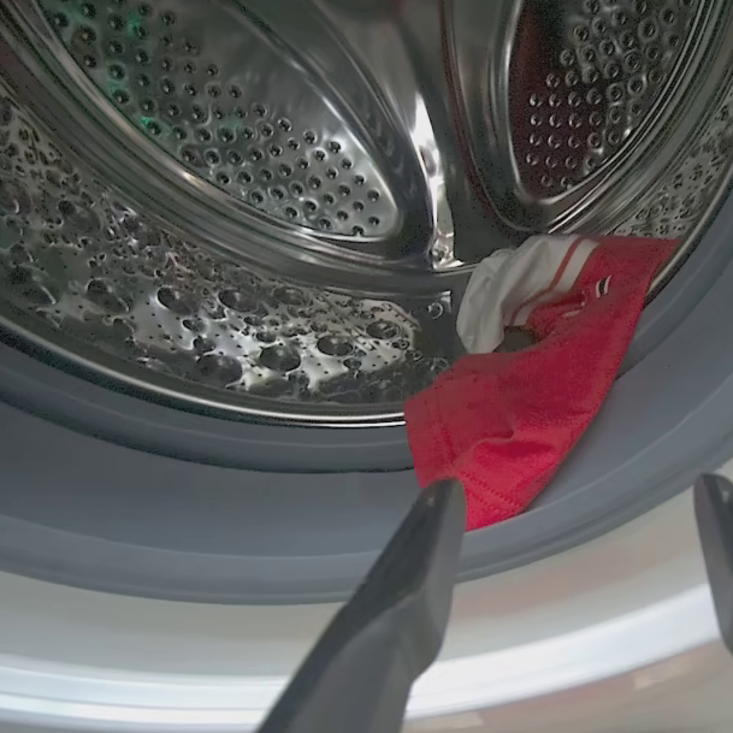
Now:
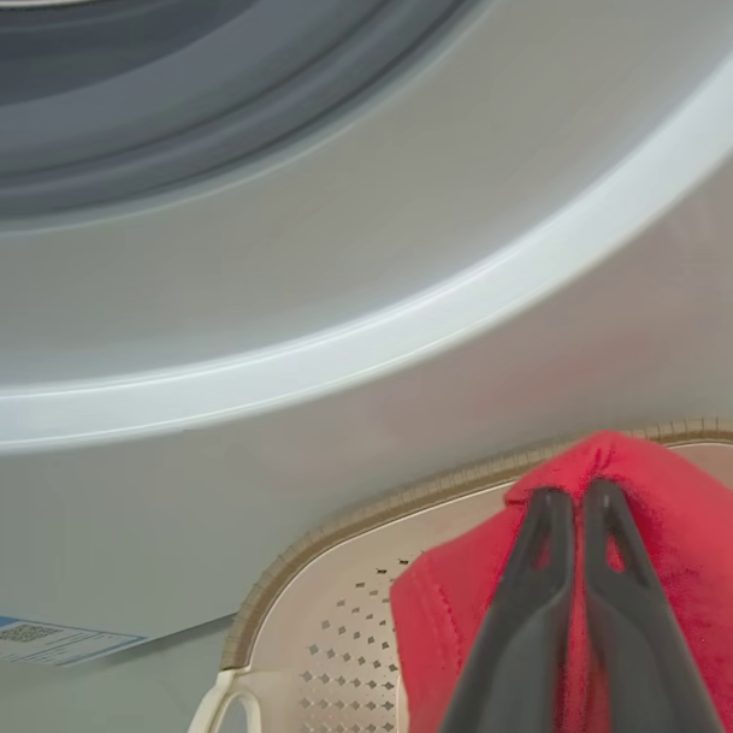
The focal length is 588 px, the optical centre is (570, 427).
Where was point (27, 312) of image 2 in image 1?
[259, 639]
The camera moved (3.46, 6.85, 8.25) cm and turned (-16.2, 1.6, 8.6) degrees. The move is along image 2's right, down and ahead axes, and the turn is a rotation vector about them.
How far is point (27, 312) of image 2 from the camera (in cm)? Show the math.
Match in image 1: (259, 639)
Lens distortion: too large to triangulate
Depth by eye ≈ 16.2 cm
